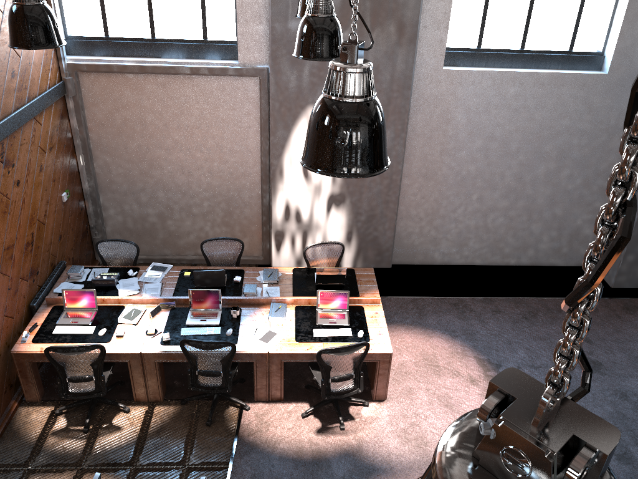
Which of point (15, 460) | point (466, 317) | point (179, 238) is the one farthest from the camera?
point (179, 238)

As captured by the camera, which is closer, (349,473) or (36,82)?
(349,473)

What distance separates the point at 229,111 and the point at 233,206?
1481 millimetres

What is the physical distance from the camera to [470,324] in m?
7.78

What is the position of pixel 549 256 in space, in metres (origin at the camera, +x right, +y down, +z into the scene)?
(3.83, 0.29, 9.19)

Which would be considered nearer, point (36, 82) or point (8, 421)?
point (8, 421)

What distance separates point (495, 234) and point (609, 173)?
1.91 meters

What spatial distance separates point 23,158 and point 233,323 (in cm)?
307

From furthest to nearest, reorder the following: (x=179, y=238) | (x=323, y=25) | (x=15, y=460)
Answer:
1. (x=179, y=238)
2. (x=15, y=460)
3. (x=323, y=25)

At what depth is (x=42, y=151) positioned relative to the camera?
682 centimetres

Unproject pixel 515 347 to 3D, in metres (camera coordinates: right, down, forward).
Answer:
(2.63, 1.44, 7.39)

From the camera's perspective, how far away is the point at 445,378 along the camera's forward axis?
6801mm

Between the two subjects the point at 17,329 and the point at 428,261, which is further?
the point at 428,261

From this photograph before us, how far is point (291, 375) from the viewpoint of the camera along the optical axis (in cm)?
677

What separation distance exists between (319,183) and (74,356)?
401 centimetres

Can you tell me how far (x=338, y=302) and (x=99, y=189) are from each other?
13.6 ft

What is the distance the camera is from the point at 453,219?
876 centimetres

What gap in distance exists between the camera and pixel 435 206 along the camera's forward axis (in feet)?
28.4

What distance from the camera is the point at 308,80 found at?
7281mm

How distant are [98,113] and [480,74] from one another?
535 centimetres

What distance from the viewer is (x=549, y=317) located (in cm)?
799

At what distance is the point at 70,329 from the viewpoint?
6196 mm

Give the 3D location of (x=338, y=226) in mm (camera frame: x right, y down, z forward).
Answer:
(288, -203, 8368)
